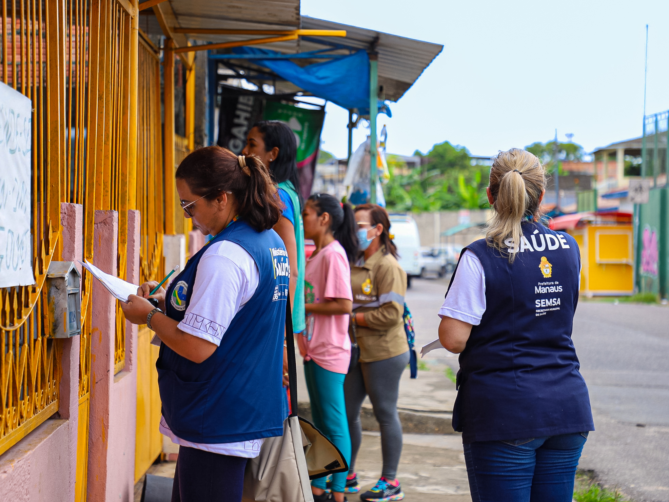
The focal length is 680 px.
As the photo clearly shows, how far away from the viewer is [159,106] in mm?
4587

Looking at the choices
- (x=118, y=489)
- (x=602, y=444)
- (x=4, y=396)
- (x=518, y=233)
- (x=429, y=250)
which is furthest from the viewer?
(x=429, y=250)

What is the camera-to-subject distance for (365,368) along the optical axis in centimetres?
426

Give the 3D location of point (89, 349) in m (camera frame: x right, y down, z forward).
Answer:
(-1.04, 0.42, 2.86)

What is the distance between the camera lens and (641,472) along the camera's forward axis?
16.6 ft

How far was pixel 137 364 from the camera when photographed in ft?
12.8

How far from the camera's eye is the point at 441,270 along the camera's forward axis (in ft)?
107

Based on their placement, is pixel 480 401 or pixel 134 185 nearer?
pixel 480 401

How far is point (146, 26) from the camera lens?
178 inches

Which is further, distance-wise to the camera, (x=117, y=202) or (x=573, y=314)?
(x=117, y=202)

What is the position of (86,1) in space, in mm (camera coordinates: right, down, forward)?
(-1045, -1052, 2848)

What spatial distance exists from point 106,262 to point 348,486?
2.50m

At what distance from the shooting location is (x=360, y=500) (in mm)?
4334

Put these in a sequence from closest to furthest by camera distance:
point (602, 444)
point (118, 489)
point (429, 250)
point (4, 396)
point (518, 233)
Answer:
1. point (4, 396)
2. point (518, 233)
3. point (118, 489)
4. point (602, 444)
5. point (429, 250)

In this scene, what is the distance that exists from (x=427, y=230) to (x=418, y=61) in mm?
34269

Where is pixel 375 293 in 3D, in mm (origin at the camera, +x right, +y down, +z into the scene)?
(261, 270, 4376)

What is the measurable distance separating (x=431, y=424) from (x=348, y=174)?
3244mm

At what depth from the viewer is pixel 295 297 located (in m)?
3.40

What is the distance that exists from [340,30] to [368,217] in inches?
66.4

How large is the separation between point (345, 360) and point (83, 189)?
1.85 m

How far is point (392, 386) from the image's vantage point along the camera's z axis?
4.22 meters

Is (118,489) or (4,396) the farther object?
(118,489)

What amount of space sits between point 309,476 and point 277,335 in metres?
0.60
